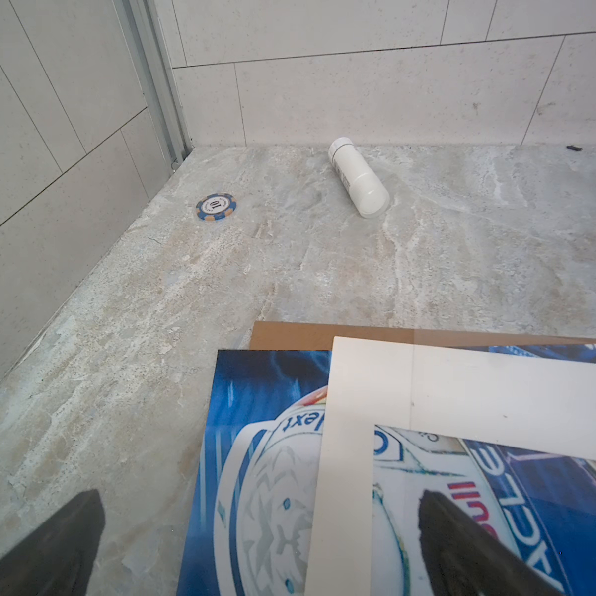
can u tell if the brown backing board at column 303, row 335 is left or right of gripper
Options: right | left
right
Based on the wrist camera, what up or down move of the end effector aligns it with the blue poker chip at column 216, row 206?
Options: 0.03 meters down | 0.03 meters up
0.03 meters up
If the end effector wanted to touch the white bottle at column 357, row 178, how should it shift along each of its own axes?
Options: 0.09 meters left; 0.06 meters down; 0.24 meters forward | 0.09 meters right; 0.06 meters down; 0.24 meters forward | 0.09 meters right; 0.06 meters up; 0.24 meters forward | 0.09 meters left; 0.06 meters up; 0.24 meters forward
0.09 meters right; 0.06 meters up; 0.24 meters forward
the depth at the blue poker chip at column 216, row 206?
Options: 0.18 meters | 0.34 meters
0.34 meters
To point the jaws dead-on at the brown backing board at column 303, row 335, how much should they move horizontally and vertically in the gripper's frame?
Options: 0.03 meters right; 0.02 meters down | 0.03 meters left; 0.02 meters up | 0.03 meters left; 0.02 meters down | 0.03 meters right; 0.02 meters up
0.03 meters right; 0.02 meters down
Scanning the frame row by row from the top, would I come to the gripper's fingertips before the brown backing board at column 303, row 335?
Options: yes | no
no
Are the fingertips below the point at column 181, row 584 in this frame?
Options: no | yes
no
